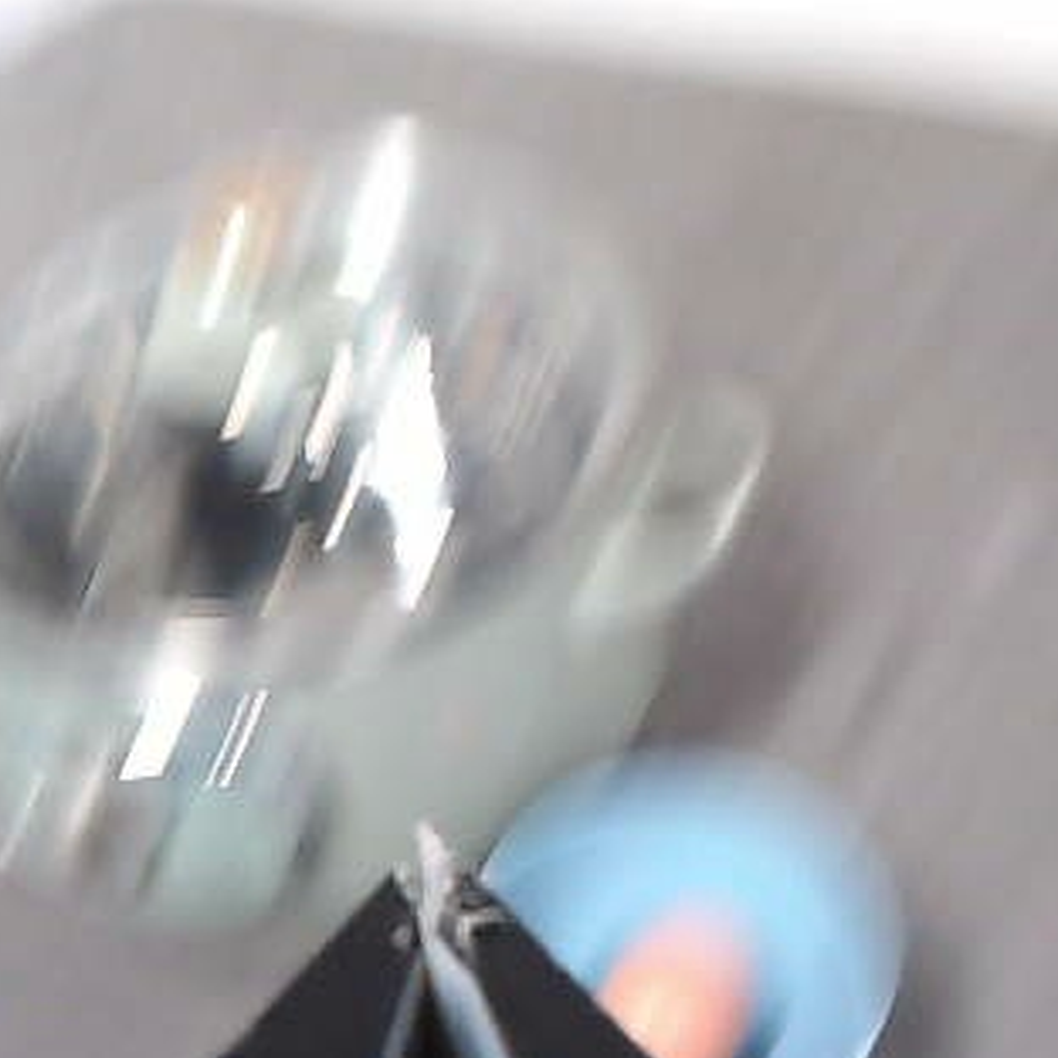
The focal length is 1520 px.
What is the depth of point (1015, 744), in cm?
52.7
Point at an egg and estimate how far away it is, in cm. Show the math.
Location: (690, 988)
Opposite edges: (638, 943), (741, 1046)
Apparent size = sqrt((741 - 638)^2 + (1046 - 943)^2) = 146 px
Actual size: about 4.0 cm
Depth = focal length * actual size / apparent size = 1520 * 4.0 / 146 = 41.6 cm
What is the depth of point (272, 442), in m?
0.57
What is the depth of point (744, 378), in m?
0.69
